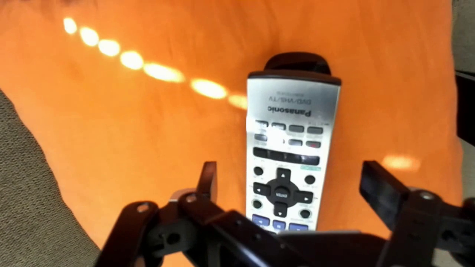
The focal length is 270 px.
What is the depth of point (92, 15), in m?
0.18
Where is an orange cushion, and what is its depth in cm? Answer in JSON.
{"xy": [127, 130], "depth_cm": 20.4}
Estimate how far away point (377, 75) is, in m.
0.19
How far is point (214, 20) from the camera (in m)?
0.17
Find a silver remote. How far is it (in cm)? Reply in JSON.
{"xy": [292, 95], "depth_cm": 14.6}
